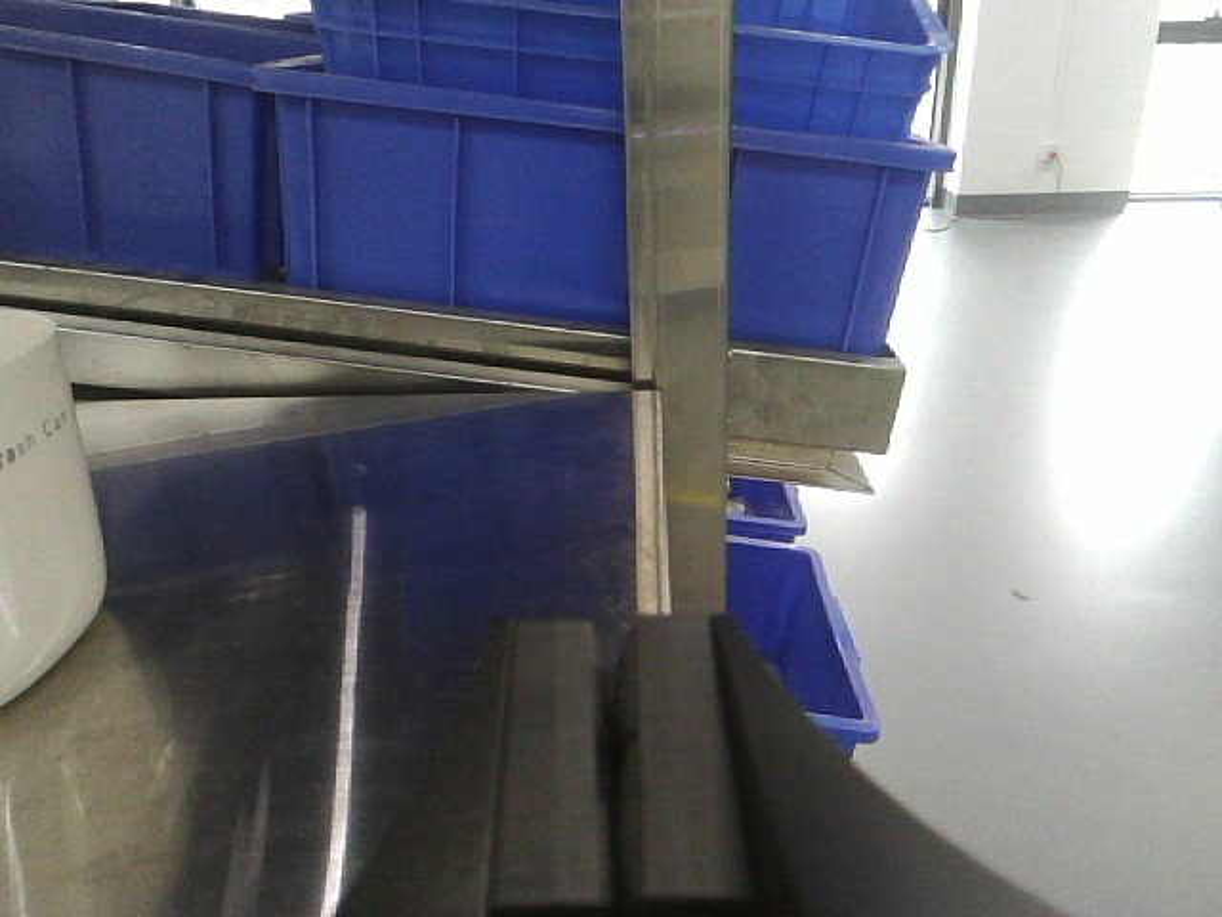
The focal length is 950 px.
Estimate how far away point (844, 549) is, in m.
2.03
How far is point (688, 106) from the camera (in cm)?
54.8
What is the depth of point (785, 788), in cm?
8.1
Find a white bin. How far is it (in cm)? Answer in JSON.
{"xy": [41, 505], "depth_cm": 34.1}
